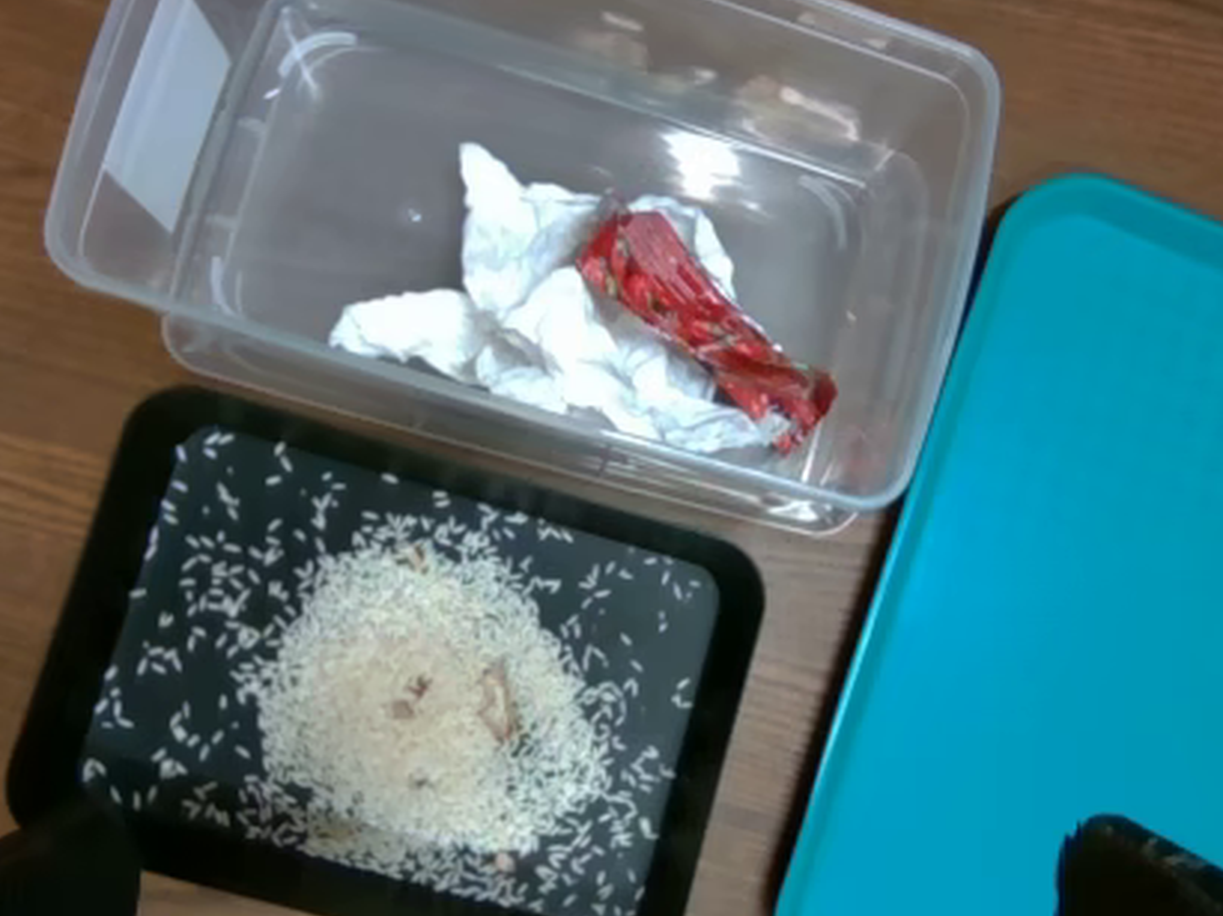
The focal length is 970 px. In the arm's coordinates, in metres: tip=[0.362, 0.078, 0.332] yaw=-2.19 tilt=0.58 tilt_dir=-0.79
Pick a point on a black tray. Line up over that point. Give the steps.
Black tray: pixel (669, 628)
Going straight down, the gripper lands at: (515, 670)
Error right in the image ≈ 0.068 m
Error up in the image ≈ 0.019 m
Image right, in the arm's axes = (cos(yaw), sin(yaw)) = (cos(-2.19), sin(-2.19)) = (-0.580, -0.814)
Image up, in the arm's axes = (-sin(yaw), cos(yaw)) = (0.814, -0.580)
Move = error right × image right + error up × image up = 0.068 × (-0.580, -0.814) + 0.019 × (0.814, -0.580) = (-0.024, -0.066) m
Goal = tip + move = (0.362, 0.078) + (-0.024, -0.066) = (0.338, 0.012) m
Distance to move = √((-0.024)² + (-0.066)²) = 0.070 m
Already lined up (within 0.02 m)? 0.070 ≥ 0.02, so no
